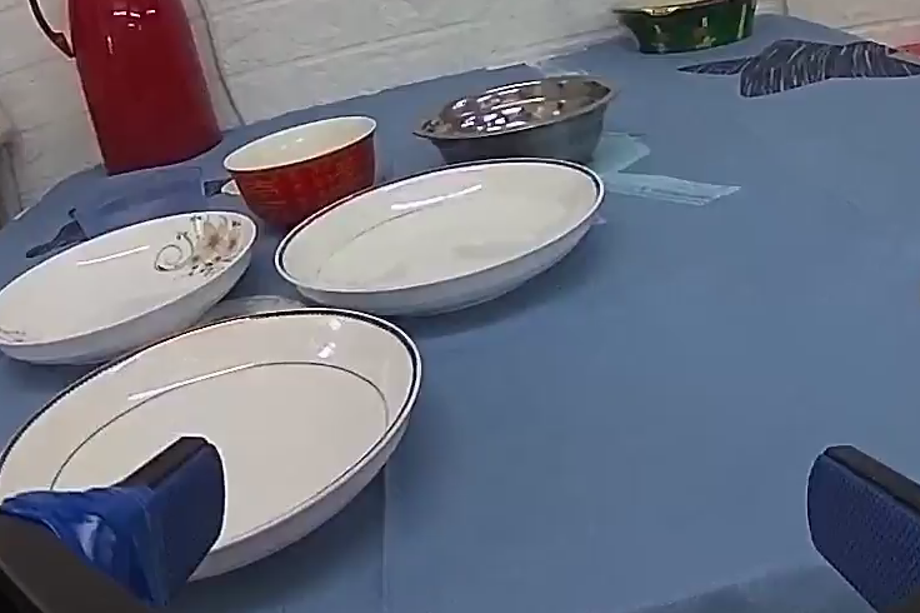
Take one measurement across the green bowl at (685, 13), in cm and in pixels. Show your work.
Real size ≈ 13.2 cm
Edges: (631, 34), (755, 15)
Size in the image = √((755 − 631)² + (34 − 15)²) = 125 px
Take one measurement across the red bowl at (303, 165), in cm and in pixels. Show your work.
Real size ≈ 9.8 cm
Edges: (243, 201), (374, 131)
Size in the image = √((374 − 243)² + (201 − 131)²) = 149 px
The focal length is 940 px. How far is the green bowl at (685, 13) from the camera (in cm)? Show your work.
Depth = focal length × real size ÷ size in the image = 940 × 13.2 ÷ 125 = 99.3 cm
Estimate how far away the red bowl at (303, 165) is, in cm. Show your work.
Depth = focal length × real size ÷ size in the image = 940 × 9.8 ÷ 149 = 61.8 cm
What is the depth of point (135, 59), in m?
0.91
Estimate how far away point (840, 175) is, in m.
0.52
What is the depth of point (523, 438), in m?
0.34
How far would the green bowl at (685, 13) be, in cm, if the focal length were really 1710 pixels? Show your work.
Depth = focal length × real size ÷ size in the image = 1710 × 13.2 ÷ 125 = 180.6 cm
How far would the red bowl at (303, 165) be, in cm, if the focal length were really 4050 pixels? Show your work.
Depth = focal length × real size ÷ size in the image = 4050 × 9.8 ÷ 149 = 266.4 cm
